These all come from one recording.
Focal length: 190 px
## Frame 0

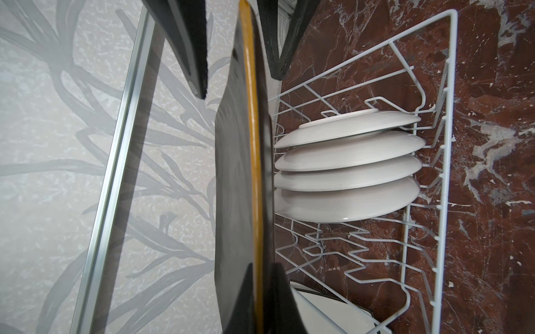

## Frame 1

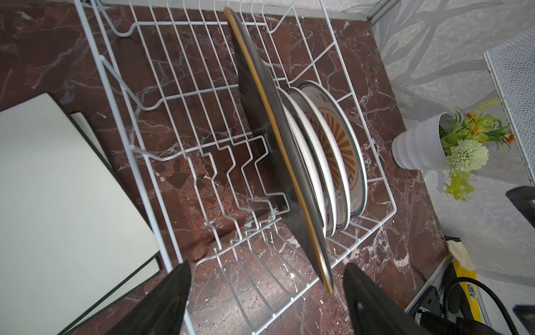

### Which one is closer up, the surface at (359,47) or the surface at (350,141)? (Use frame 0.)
surface at (350,141)

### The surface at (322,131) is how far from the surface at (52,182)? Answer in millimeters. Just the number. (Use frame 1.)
309

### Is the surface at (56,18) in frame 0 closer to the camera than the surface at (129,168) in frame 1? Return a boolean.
false

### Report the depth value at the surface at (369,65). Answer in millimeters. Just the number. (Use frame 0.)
371

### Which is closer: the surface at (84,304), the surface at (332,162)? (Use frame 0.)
surface at (332,162)

